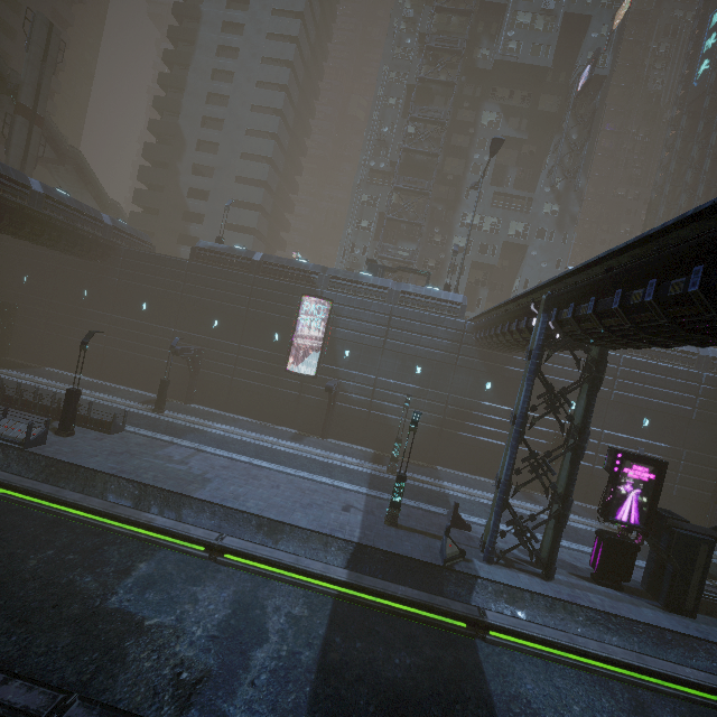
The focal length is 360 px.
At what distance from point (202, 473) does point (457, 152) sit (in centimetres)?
4329

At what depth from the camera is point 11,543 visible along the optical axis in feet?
39.4

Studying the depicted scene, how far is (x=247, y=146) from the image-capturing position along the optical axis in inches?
1767

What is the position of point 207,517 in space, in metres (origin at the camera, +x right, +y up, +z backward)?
(-6.40, -6.73, -15.23)

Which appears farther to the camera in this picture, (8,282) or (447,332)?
(8,282)

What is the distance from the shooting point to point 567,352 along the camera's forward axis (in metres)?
28.0

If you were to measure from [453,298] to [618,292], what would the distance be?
1939 centimetres

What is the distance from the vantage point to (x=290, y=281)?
3044 centimetres

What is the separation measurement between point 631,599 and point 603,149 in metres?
74.8

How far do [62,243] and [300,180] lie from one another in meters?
59.7

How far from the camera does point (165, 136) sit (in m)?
46.3

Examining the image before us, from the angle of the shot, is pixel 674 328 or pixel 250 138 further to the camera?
pixel 250 138

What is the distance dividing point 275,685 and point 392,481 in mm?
14610

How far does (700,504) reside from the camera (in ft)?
89.9

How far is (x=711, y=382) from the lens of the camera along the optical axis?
88.8 ft

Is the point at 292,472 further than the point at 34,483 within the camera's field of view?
Yes

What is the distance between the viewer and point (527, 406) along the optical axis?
1538cm

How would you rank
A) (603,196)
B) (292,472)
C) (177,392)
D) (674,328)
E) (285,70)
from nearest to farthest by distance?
(674,328) < (292,472) < (177,392) < (285,70) < (603,196)

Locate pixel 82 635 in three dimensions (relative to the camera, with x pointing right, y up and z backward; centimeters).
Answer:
(-726, -729, -942)

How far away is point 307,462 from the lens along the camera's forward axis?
23.1 meters

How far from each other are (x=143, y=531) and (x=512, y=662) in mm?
13935

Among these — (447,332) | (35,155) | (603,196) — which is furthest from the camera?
(603,196)

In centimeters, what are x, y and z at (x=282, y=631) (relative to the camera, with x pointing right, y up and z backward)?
(-232, -838, -1101)
